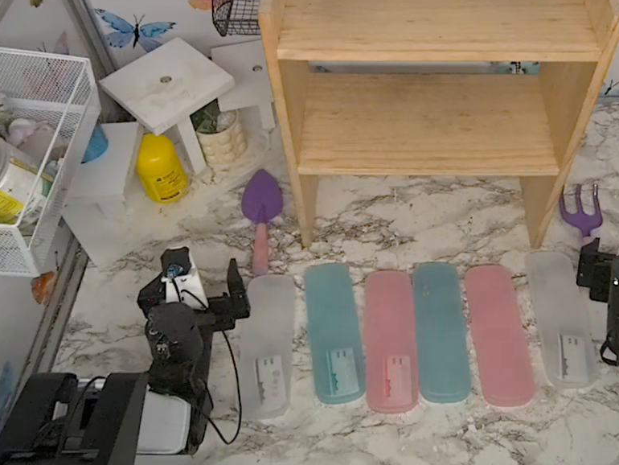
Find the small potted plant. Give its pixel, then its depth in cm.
(220, 133), 106.5 cm
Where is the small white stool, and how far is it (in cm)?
(164, 88), 94.2 cm
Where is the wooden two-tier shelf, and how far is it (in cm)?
(326, 19), 73.0 cm
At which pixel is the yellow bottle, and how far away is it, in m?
(161, 170), 0.994 m
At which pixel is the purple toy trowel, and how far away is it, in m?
(262, 195), 1.094 m
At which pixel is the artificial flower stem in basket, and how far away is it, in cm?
(14, 129), 76.6 cm
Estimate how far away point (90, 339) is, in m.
0.923
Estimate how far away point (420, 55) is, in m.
0.697
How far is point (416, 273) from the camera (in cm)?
97.9
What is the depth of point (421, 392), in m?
0.867
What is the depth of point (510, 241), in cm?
103.1
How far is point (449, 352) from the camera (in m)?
0.904
